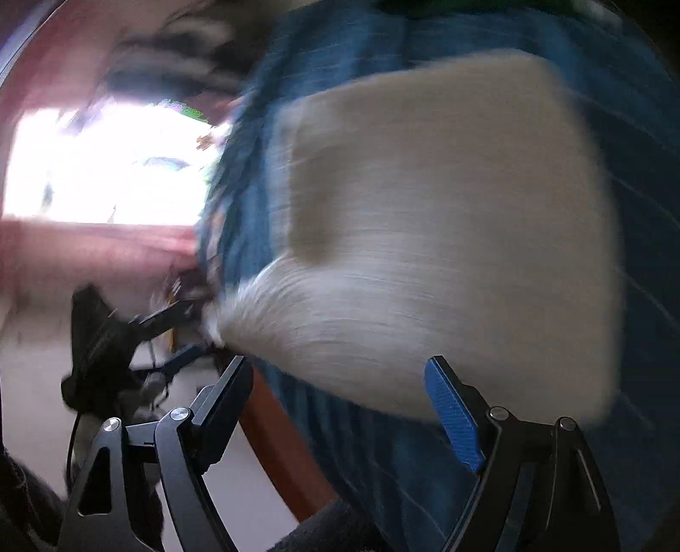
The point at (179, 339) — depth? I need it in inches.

61.1 inches

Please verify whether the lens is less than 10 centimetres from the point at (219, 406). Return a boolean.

true

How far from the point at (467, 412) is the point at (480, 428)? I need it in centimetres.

0.9 centimetres

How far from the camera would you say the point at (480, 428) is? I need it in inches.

2.4 inches

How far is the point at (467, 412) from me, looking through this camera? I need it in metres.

0.070 metres

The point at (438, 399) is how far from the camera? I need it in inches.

3.7 inches

